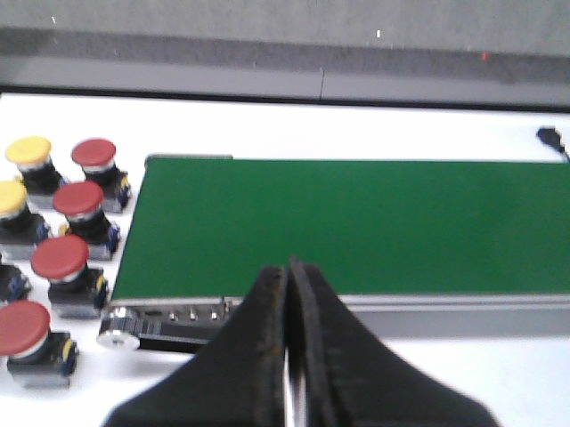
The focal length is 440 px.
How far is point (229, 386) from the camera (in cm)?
6.2
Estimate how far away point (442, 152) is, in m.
0.537
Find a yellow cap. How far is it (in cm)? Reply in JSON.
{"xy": [30, 150], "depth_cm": 39.0}
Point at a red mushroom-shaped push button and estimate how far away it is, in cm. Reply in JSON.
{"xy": [24, 319], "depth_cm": 28.2}
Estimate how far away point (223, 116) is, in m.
0.563
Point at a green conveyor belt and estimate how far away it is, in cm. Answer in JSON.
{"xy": [386, 227], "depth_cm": 36.0}
